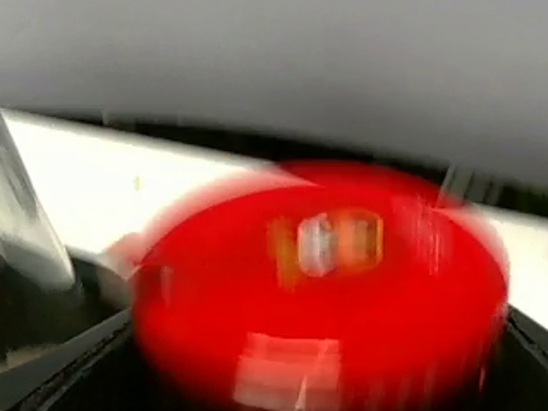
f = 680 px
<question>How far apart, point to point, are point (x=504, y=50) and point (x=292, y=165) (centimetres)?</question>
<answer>14.4 cm</answer>
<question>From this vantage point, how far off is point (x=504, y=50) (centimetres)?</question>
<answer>30.7 cm</answer>
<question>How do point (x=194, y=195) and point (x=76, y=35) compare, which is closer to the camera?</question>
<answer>Point (x=194, y=195)</answer>
